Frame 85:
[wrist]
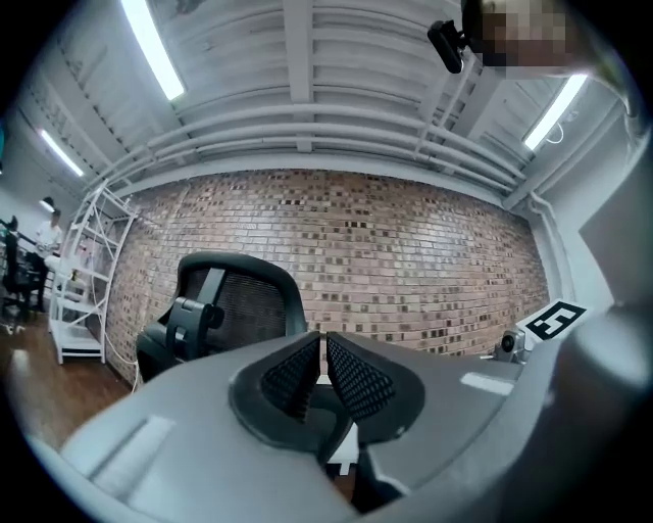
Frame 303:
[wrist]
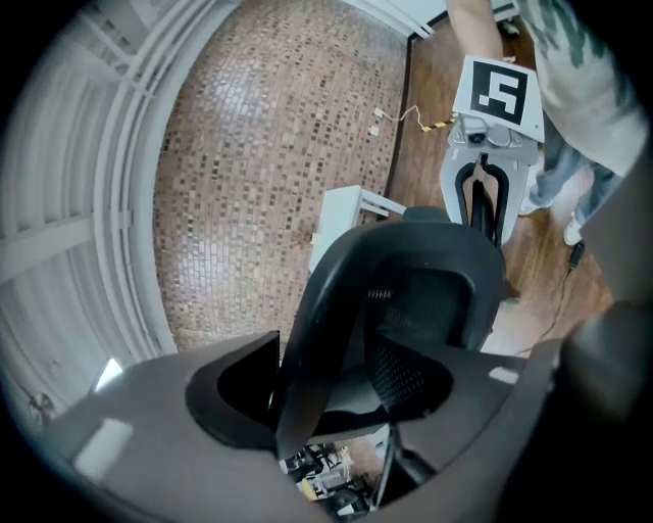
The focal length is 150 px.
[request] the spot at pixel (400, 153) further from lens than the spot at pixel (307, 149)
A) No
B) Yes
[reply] B
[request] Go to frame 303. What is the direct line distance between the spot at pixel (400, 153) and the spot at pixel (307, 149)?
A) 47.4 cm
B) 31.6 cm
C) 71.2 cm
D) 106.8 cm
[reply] D
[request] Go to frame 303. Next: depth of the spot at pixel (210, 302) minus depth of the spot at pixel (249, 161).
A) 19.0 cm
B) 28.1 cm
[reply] B
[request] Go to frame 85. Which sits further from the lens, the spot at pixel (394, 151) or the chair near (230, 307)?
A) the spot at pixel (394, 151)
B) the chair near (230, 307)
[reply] A
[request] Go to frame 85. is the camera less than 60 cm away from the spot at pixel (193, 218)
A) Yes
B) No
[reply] B
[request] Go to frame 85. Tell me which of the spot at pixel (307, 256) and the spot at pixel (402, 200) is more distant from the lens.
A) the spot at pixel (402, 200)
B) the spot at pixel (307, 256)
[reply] A
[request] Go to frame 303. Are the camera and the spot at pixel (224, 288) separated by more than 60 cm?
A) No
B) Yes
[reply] B
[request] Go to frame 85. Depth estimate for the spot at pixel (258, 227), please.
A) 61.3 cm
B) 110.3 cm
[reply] B
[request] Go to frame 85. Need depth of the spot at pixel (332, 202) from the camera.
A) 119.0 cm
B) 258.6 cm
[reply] A
